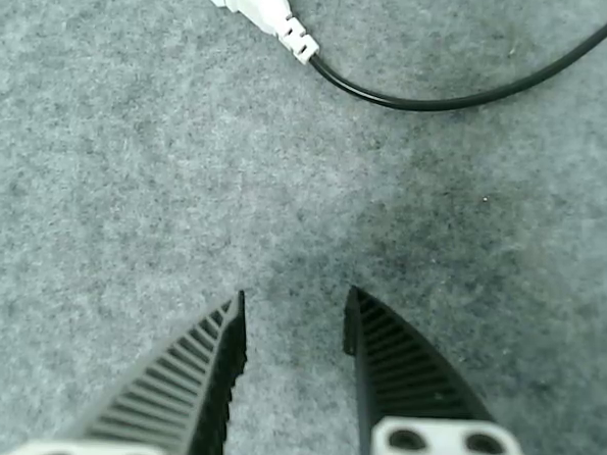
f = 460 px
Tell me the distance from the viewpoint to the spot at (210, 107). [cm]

approx. 14.9 centimetres

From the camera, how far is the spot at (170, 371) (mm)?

approx. 92 millimetres

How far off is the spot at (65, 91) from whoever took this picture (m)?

approx. 0.152 metres

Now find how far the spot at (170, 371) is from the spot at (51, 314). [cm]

approx. 8.6 centimetres

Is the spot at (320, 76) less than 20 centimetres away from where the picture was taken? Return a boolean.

true

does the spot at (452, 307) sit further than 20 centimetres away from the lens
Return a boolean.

false

